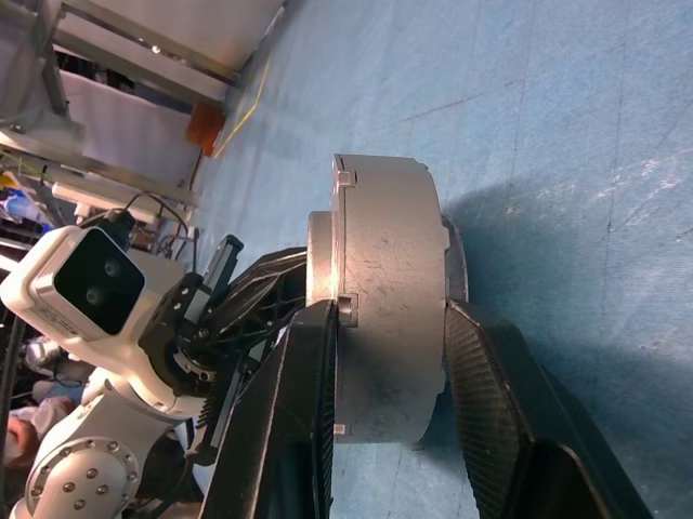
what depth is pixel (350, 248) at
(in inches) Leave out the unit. 4.0
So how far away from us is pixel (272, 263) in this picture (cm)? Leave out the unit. 17.1
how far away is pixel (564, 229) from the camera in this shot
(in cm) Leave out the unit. 13.3
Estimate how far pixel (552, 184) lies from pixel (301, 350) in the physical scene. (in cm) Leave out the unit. 11.0
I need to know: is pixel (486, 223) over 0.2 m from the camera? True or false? false
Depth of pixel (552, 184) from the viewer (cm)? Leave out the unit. 14.2
